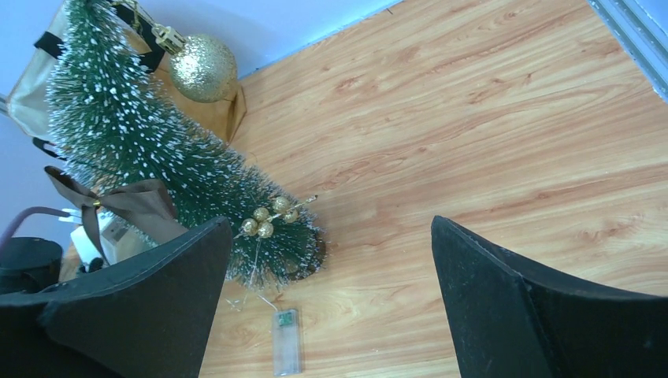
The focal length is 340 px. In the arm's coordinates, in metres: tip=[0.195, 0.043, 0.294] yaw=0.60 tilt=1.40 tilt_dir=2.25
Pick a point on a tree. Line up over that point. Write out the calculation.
Tree: at (134, 150)
Where the gripper would land: (441, 315)
Offset right in the picture: about -0.098 m
Offset up in the picture: about 0.051 m
Picture right, in the arm's axes = (cos(yaw), sin(yaw)) = (cos(0.60), sin(0.60)) = (0.825, 0.565)
Picture up, in the arm's axes = (-sin(yaw), cos(yaw)) = (-0.565, 0.825)
Move = offset right * picture right + offset up * picture up = -0.098 * (0.825, 0.565) + 0.051 * (-0.565, 0.825) = (-0.110, -0.013) m
Target = tip + move = (0.195, 0.043) + (-0.110, -0.013) = (0.085, 0.030) m
Distance to move = sqrt((-0.110)^2 + (-0.013)^2) = 0.111 m
Lined up before the move (within 0.02 m)? 0.111 >= 0.02, so no
